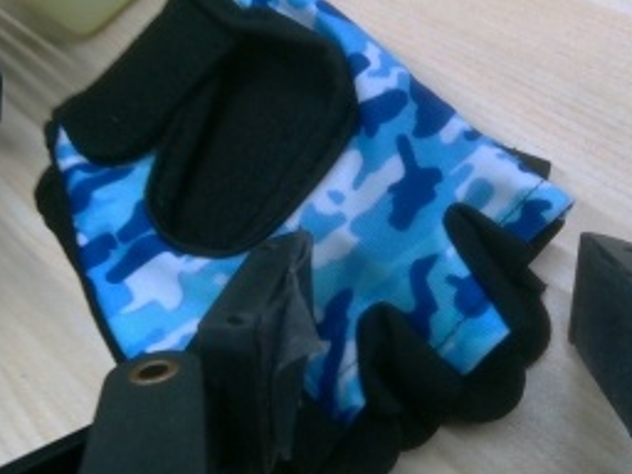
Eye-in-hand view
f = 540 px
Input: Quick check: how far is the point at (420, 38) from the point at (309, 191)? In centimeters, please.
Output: 7 centimeters
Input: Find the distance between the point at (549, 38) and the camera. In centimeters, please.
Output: 14 centimeters
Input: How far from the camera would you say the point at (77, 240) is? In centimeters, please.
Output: 13 centimeters
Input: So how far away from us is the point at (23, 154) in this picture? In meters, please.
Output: 0.18 meters
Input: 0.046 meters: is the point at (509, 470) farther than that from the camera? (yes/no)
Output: yes
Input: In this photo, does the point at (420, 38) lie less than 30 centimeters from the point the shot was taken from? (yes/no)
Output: yes
